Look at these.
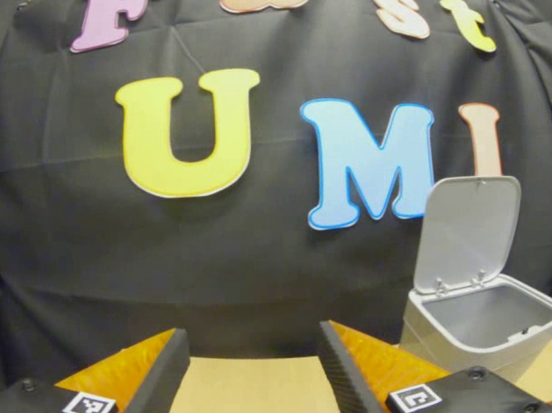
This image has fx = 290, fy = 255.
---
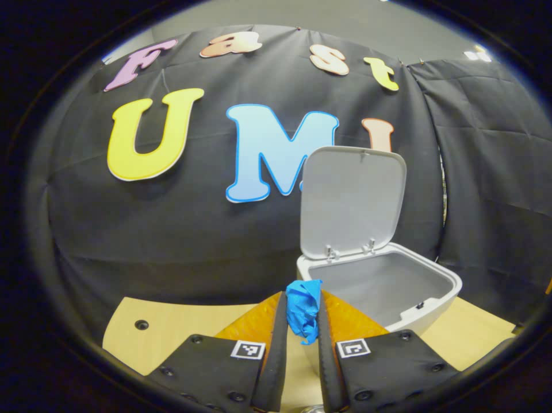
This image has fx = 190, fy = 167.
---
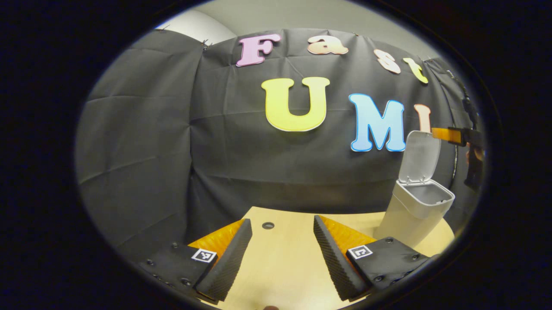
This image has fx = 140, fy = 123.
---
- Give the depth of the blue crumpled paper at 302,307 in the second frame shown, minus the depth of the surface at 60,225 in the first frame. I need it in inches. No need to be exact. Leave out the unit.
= -16
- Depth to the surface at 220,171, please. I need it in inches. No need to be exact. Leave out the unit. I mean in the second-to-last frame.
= 20
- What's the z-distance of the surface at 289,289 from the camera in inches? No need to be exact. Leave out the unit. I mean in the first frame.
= 21
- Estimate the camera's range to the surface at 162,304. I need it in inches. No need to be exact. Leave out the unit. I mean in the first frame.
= 20
